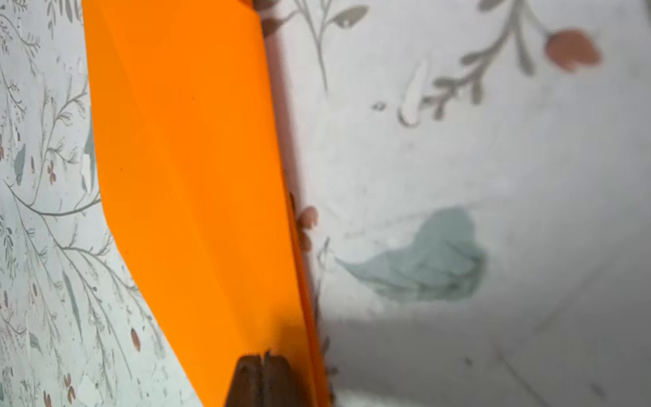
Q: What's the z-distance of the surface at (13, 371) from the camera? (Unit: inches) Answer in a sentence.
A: That's 11.1 in.
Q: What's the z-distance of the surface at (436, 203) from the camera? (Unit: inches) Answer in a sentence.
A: That's 2.9 in.
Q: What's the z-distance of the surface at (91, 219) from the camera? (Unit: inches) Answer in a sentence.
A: That's 6.5 in.
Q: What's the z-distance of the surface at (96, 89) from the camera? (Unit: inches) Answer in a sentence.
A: That's 5.7 in.
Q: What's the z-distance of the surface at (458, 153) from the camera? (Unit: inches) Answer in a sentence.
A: That's 2.7 in.
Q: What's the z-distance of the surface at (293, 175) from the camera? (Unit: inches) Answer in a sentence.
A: That's 3.6 in.
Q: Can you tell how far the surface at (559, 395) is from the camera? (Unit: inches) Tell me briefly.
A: Looks like 2.7 in.
